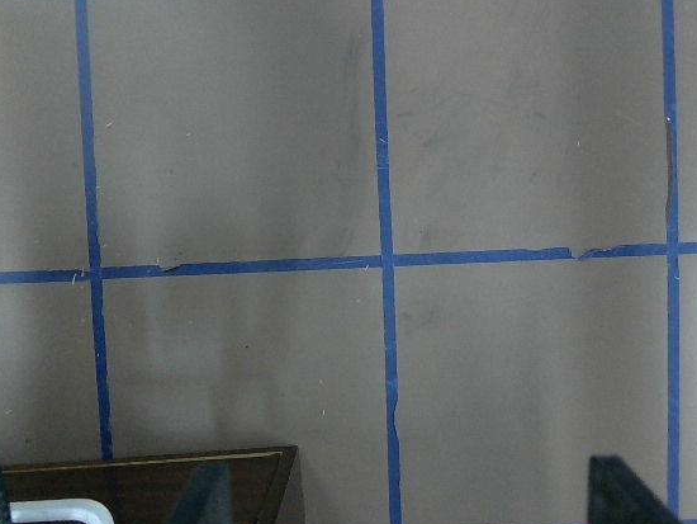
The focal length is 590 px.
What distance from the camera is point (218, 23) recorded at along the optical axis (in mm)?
479

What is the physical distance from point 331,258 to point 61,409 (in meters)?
0.263

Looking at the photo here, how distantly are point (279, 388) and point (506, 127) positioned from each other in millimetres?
288

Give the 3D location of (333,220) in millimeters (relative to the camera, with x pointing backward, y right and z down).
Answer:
(-489, -12, -35)

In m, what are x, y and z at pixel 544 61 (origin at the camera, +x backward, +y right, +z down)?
(-0.475, 0.160, -0.163)

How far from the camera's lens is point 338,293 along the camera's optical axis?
19.41 inches

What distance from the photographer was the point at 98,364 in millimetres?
501

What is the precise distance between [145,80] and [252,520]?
1.140 feet

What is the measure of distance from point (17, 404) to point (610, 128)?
548 millimetres

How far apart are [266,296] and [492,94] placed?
0.819 feet

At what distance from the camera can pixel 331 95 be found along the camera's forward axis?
0.482m

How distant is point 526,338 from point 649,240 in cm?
13.0

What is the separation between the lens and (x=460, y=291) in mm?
491

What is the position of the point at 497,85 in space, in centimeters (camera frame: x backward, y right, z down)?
(-47.8, 12.2, -14.4)

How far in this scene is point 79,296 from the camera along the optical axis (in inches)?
19.59

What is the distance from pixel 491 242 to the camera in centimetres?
48.7

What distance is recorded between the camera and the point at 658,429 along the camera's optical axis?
1.623 ft

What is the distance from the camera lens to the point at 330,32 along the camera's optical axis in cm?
47.8
